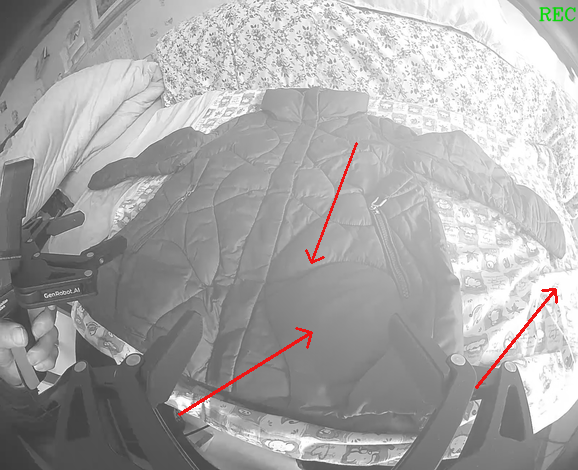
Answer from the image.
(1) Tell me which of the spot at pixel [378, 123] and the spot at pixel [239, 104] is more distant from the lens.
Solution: That would be the spot at pixel [239, 104].
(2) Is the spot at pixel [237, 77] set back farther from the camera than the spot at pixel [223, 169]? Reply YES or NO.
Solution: YES
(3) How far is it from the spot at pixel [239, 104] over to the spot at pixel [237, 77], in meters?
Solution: Roughly 0.103 metres.
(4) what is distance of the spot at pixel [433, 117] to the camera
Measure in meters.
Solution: Estimated at 0.414 metres.
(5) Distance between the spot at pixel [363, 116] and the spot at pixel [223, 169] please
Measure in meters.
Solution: 0.344 metres
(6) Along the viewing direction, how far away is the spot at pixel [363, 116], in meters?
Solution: Around 0.443 metres.
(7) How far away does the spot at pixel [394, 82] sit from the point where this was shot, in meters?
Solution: About 0.420 metres from the camera.
